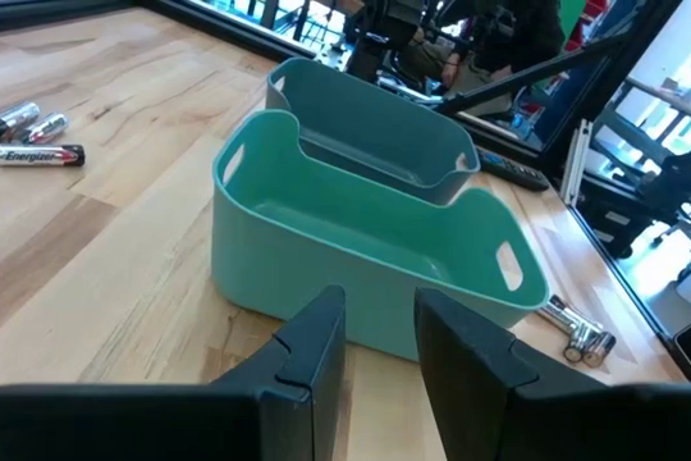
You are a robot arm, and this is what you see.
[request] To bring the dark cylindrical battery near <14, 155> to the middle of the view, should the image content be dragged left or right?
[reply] right
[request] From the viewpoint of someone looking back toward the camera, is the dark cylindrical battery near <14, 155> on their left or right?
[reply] right
